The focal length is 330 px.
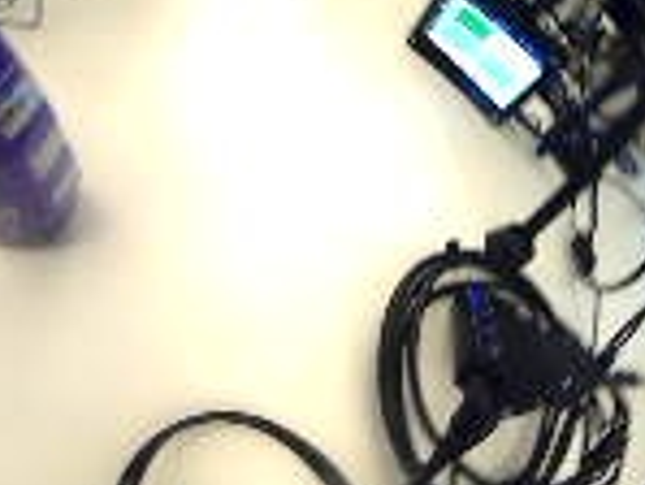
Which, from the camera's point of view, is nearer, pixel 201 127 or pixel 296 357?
pixel 296 357

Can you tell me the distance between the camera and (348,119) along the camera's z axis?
0.243 m

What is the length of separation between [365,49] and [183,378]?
313 mm

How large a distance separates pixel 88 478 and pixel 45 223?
0.125 meters

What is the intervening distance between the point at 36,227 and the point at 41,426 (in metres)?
0.098

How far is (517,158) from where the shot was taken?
0.299m

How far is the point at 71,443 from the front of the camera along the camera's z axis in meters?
0.103

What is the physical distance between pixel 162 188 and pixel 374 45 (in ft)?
0.822

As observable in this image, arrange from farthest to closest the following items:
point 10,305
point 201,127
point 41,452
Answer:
1. point 201,127
2. point 10,305
3. point 41,452

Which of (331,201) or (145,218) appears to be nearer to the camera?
(145,218)

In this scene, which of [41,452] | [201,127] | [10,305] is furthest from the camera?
[201,127]

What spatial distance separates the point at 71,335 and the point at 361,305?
0.155 m

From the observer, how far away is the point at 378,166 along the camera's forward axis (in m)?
0.230

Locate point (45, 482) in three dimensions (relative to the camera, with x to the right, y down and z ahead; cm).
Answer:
(-12.9, 10.7, 8.9)

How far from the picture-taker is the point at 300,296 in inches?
6.79

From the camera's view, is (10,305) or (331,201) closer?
(10,305)

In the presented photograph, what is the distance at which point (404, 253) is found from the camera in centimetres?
20.6

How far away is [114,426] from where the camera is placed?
113mm

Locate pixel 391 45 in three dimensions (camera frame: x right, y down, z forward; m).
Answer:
(0.074, -0.201, 0.316)

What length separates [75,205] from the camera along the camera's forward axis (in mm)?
143

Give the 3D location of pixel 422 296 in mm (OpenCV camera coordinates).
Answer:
(55, 28, 178)

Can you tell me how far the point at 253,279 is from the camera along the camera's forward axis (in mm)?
168

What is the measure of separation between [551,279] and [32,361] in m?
0.366
